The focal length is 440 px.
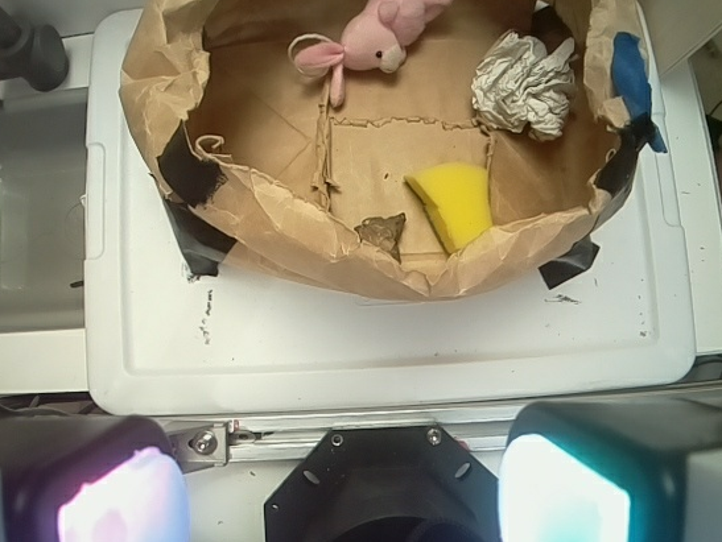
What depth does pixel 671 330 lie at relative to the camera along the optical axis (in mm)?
287

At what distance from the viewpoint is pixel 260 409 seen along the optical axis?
0.27 meters

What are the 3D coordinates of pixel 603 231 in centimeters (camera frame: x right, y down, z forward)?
(16.1, -2.7, 29.5)

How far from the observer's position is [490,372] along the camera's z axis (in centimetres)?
27.7

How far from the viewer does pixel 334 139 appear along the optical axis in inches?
11.55

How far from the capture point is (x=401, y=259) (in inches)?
11.10

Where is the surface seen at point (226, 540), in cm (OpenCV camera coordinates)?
(-8.5, 17.1, 25.9)

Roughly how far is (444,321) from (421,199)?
0.256ft

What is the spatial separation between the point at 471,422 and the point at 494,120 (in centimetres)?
19.5

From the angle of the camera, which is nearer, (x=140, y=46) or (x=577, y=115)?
(x=140, y=46)

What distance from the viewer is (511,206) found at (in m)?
0.28

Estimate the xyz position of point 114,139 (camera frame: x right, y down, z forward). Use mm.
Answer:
(-171, -93, 289)

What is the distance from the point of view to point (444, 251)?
28.2cm

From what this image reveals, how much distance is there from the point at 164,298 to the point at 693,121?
1.299ft

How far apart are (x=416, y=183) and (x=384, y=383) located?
125 millimetres

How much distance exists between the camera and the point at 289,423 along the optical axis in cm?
26.8

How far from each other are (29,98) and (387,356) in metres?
0.34

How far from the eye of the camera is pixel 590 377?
279 mm

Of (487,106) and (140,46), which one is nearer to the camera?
(140,46)

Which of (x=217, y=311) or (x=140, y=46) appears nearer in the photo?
(x=140, y=46)
